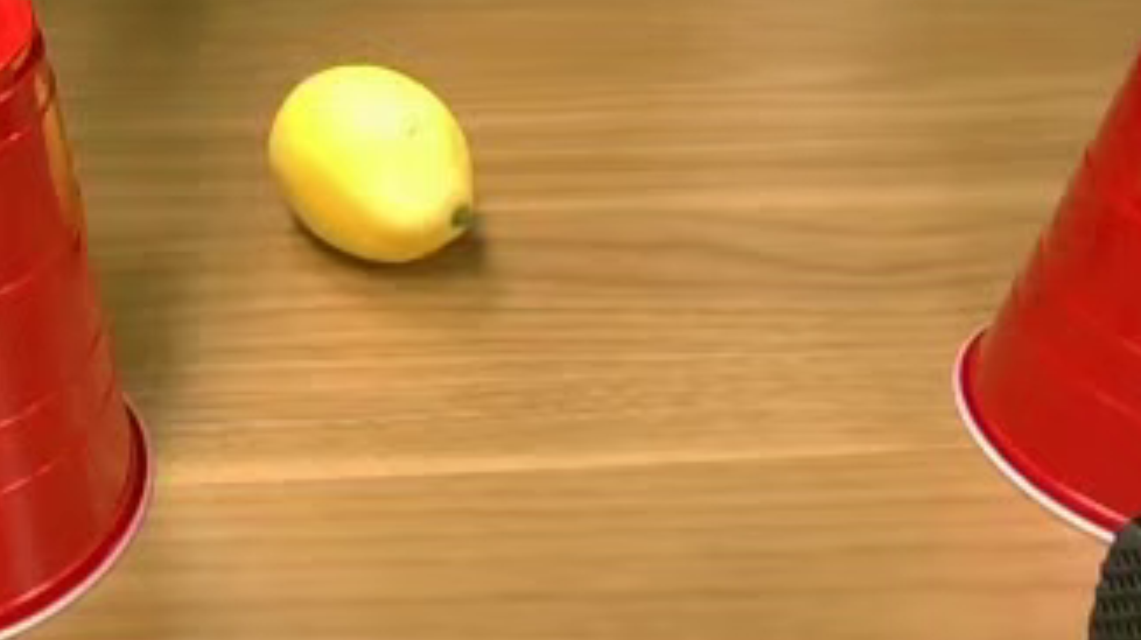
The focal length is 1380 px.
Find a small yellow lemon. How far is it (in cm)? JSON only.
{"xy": [365, 148], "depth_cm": 36.2}
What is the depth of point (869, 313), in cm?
38.4
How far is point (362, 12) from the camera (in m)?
0.521
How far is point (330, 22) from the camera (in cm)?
51.3
